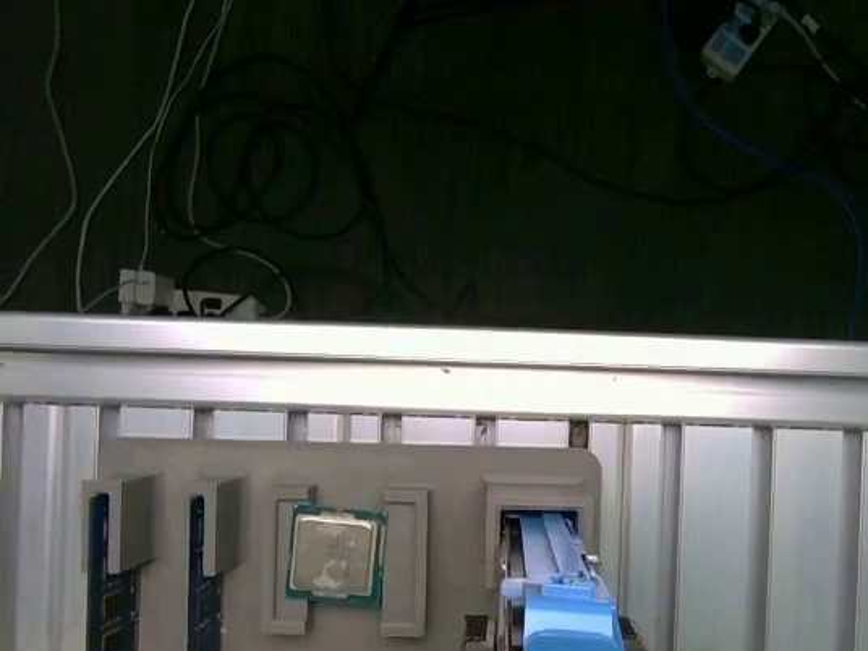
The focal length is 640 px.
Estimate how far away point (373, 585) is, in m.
0.252
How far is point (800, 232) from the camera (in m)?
1.110
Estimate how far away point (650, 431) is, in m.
0.274
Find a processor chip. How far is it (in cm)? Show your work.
Location: (336, 543)
Edge pixels: (332, 600), (341, 508)
Span in pixels = √((341 - 332)² + (600 - 508)²) = 92 px
Actual span ≈ 3.7 cm
Distance = focal length × actual span / span in pixels = 640 × 3.7 / 92 = 25.7 cm
